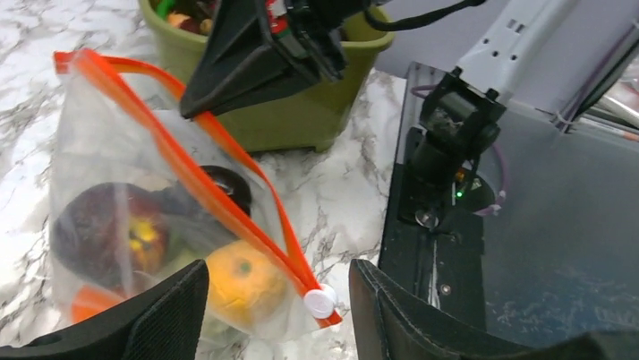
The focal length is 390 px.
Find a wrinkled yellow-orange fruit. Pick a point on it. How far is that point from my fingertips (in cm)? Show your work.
Where the fingertips would meet: at (277, 268), depth ≈ 14.9 cm
Wrinkled yellow-orange fruit: at (247, 281), depth ≈ 22.7 cm
Forward = object depth - fingertip depth = 22.7 - 14.9 = 7.8 cm
Right of the fingertips ≈ -2.2 cm
Down from the fingertips ≈ 1.8 cm
Distance = √(forward² + right² + down²) = √(7.8² + (-2.2)² + 1.8²) = 8.3 cm
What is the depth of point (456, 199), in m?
0.523
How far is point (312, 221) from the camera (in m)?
0.457
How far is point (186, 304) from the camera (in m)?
0.119
